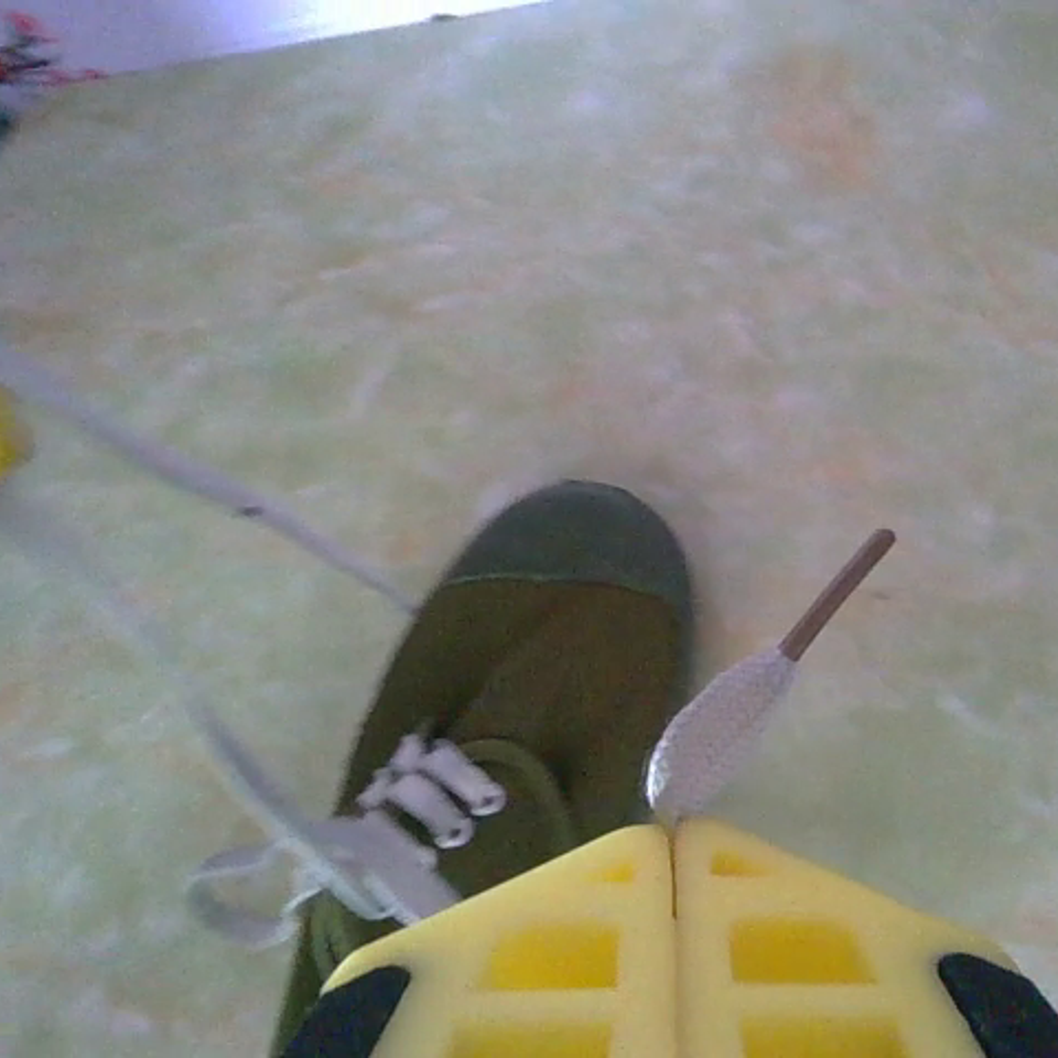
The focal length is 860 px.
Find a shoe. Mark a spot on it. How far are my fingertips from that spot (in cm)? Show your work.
Where the fingertips would meet: pixel (672, 866), depth ≈ 9.3 cm
Shoe: pixel (534, 682), depth ≈ 25.1 cm
Forward = object depth − fingertip depth = 25.1 − 9.3 = 15.8 cm
Right of the fingertips ≈ -3.7 cm
Down from the fingertips ≈ 0.8 cm
Total distance = √(forward² + right² + down²) = √(15.8² + (-3.7)² + 0.8²) = 16.2 cm
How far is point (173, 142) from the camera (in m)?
0.529
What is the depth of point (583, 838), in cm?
23.3
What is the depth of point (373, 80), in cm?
49.1
